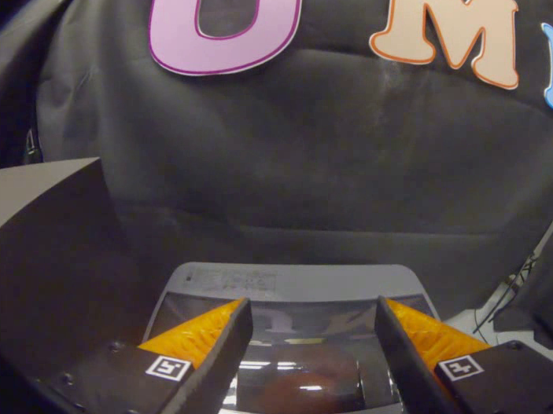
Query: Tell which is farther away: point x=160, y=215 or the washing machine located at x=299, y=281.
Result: Point x=160, y=215.
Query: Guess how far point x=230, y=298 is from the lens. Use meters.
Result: Roughly 0.315 m.
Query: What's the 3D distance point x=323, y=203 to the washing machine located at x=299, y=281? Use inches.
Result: Roughly 7.1 in.
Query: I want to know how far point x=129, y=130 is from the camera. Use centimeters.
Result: Roughly 42.4 cm.
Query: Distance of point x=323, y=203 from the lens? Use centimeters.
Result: Roughly 45.9 cm.
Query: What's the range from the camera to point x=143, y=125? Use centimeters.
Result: Roughly 41.6 cm.
